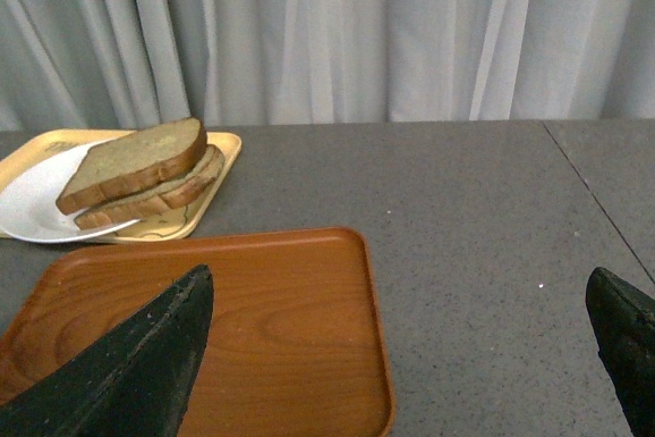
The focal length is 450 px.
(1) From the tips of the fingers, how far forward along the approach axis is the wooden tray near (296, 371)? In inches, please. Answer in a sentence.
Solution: Moving straight along its axis, the tool tip reaches the level of the wooden tray near (296, 371) after 5.8 in.
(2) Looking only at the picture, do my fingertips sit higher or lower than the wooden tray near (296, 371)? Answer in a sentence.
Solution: The fingertips are higher in the picture.
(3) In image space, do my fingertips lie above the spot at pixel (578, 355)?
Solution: Yes.
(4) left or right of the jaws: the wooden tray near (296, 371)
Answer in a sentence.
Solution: Aligning the TCP with the wooden tray near (296, 371) requires a shift to the left.
